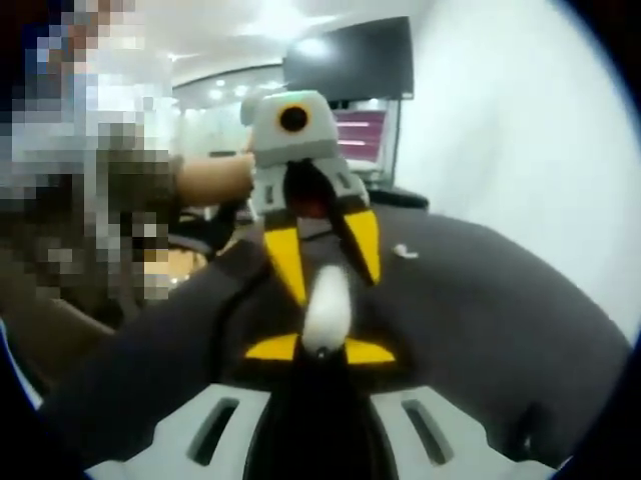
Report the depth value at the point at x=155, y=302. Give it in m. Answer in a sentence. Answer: Along the camera's viewing axis, the point at x=155, y=302 is 0.126 m out.
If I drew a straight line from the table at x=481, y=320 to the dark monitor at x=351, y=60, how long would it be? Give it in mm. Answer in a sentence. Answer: The real-world distance between the table at x=481, y=320 and the dark monitor at x=351, y=60 is approximately 894 mm.
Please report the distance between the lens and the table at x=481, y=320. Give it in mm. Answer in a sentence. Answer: The z-distance from the camera to the table at x=481, y=320 is 140 mm.
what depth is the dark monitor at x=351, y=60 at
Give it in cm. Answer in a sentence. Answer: The z-distance from the camera to the dark monitor at x=351, y=60 is 59.1 cm.
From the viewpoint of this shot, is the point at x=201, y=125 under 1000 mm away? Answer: No
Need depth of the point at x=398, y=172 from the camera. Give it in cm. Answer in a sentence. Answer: In camera coordinates, the point at x=398, y=172 has a depth of 219.5 cm.
